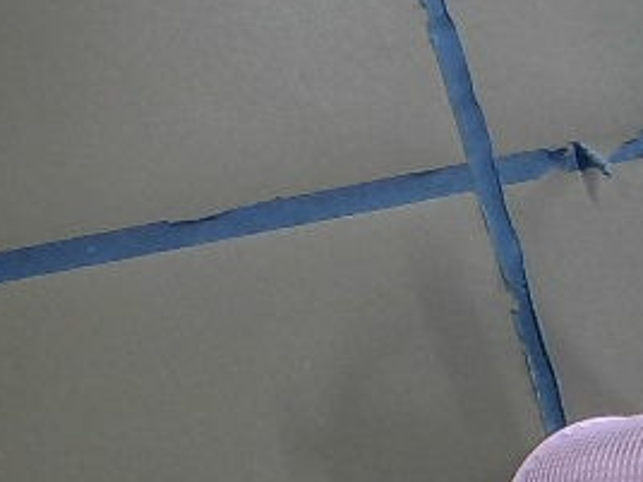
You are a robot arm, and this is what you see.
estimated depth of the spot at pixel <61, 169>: 36 centimetres
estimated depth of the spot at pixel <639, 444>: 30 centimetres
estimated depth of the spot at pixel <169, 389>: 35 centimetres
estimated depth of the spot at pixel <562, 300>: 38 centimetres
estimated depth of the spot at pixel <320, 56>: 39 centimetres
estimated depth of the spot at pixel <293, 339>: 36 centimetres
